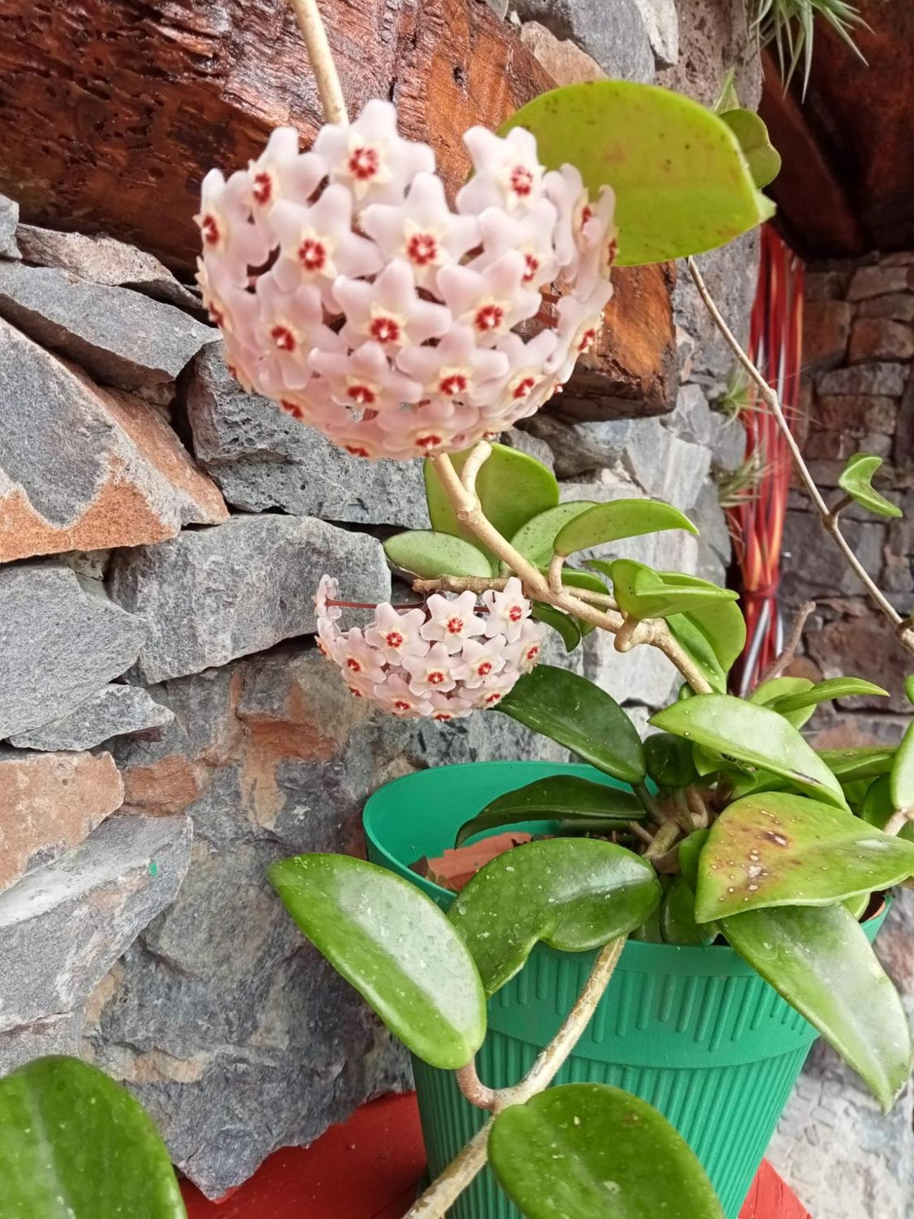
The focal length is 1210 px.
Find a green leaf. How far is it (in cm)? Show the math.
Position in the image: (651, 166)
Edges: (536, 97), (753, 227)
Span in the image = √((753 - 536)² + (227 - 97)²) = 253 px
Real span ≈ 4.5 cm
Distance = focal length · real span / span in the image = 1210 · 4.5 / 253 = 21.5 cm
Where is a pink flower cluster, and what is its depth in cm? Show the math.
Position in the image: (401, 284)
Edges: (200, 269), (609, 295)
Span in the image = √((609 - 200)² + (295 - 269)²) = 410 px
Real span ≈ 7.1 cm
Distance = focal length · real span / span in the image = 1210 · 7.1 / 410 = 21.0 cm
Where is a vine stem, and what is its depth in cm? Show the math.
Position in the image: (537, 579)
Edges: (430, 459), (710, 691)
Span in the image = √((710 - 430)² + (691 - 459)²) = 364 px
Real span ≈ 9.1 cm
Distance = focal length · real span / span in the image = 1210 · 9.1 / 364 = 30.2 cm
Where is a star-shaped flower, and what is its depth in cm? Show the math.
Position in the image: (373, 155)
Edges: (318, 134), (432, 172)
Span in the image = √((432 - 318)² + (172 - 134)²) = 120 px
Real span ≈ 2.0 cm
Distance = focal length · real span / span in the image = 1210 · 2.0 / 120 = 20.2 cm
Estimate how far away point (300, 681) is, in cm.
36.1
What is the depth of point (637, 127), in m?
0.22
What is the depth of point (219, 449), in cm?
33.6
